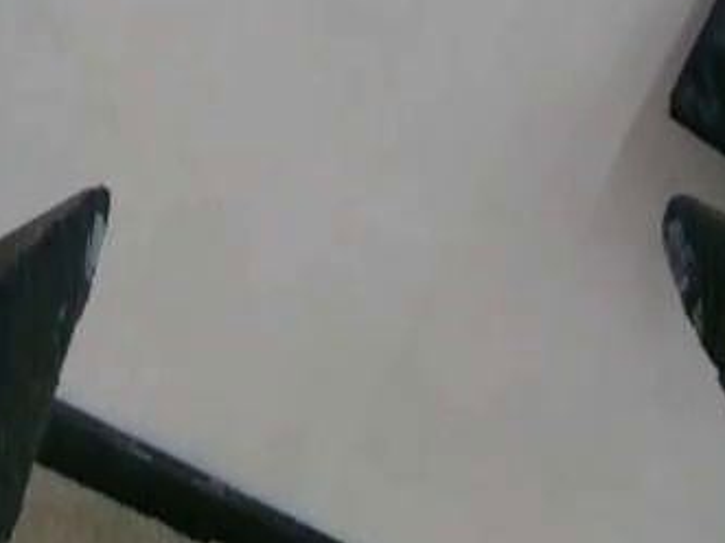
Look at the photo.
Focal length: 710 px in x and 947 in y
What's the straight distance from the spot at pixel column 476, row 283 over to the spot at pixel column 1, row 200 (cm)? About 32.9 cm.
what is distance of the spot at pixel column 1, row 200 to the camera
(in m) Maybe 0.475 m.
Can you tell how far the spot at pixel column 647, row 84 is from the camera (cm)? Looks like 41.2 cm.
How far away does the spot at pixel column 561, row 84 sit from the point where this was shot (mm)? 415 mm.
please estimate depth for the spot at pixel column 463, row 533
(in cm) Its depth is about 57.3 cm.
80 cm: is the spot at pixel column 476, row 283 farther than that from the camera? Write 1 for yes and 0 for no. 0
